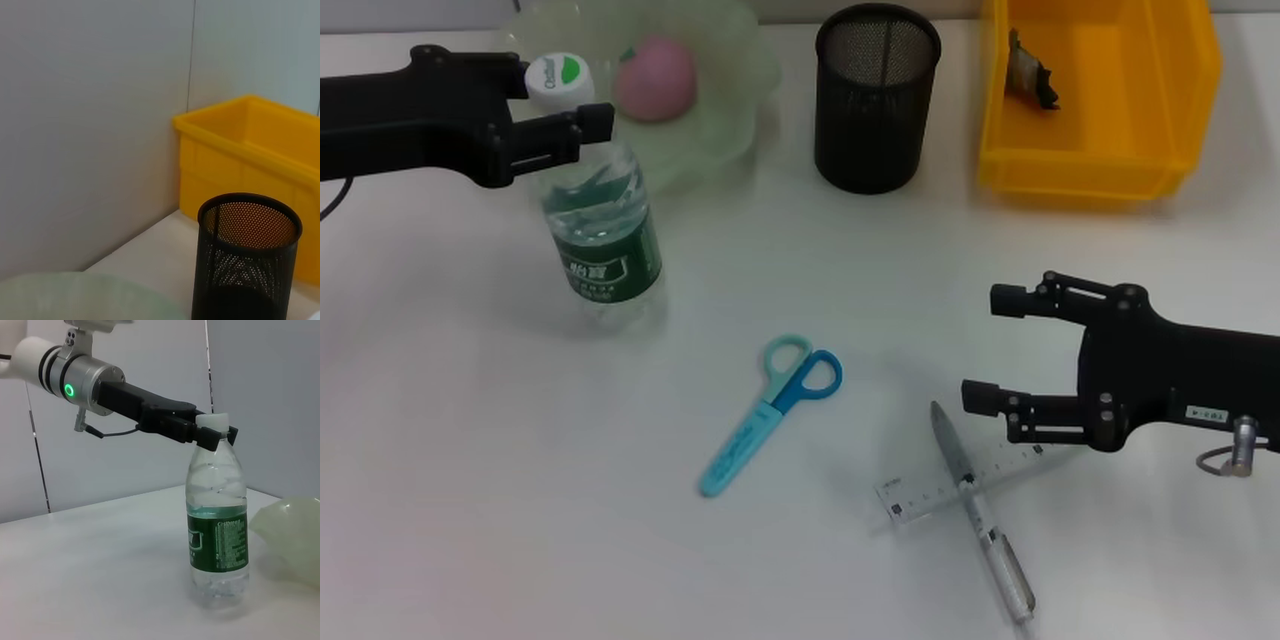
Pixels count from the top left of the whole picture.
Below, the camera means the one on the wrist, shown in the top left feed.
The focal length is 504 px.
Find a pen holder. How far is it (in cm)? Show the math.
Position in the image: (247, 262)
Endpoints: (196, 255), (294, 260)
Apparent span = sqrt((294 - 196)^2 + (260 - 255)^2) = 98 px
Physical span ≈ 7.5 cm
Distance from the camera = focal length * physical span / apparent span = 504 * 7.5 / 98 = 38.6 cm
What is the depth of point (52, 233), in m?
0.45
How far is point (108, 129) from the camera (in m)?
0.47
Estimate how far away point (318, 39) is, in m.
0.84
